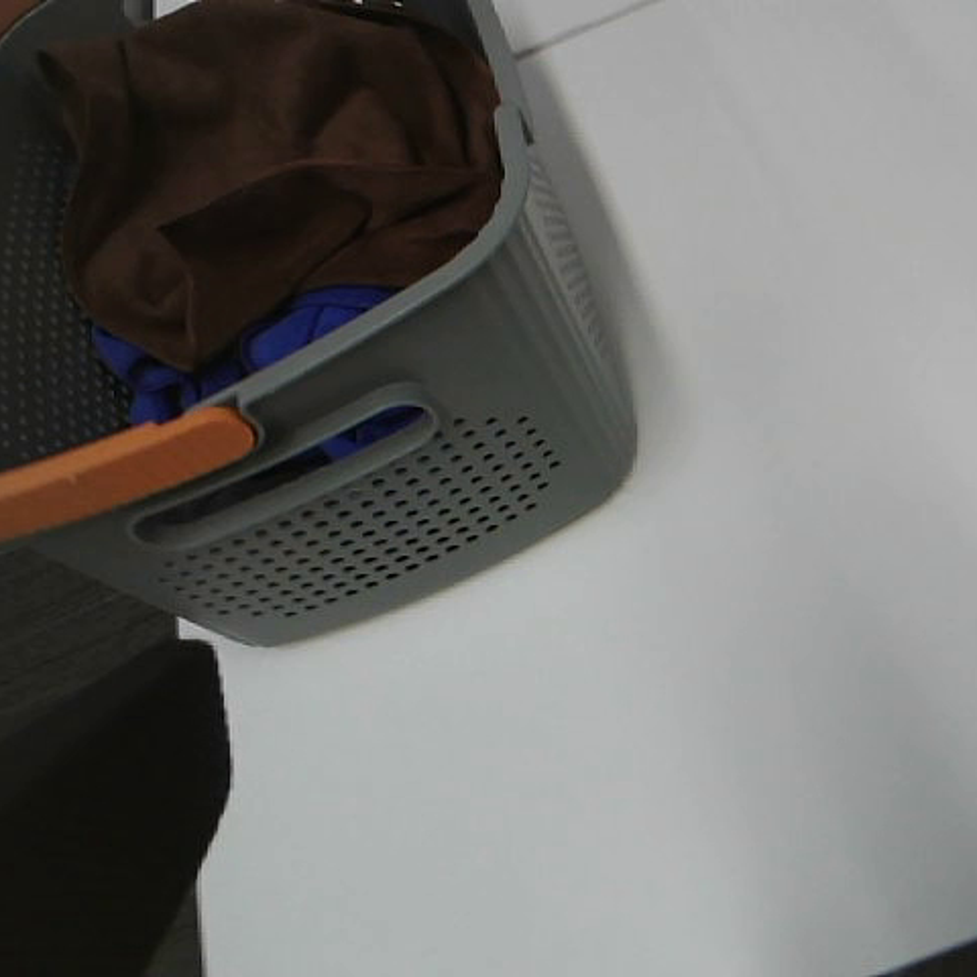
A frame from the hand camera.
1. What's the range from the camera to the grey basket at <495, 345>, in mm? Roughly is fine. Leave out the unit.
365
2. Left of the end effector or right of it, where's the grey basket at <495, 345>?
left
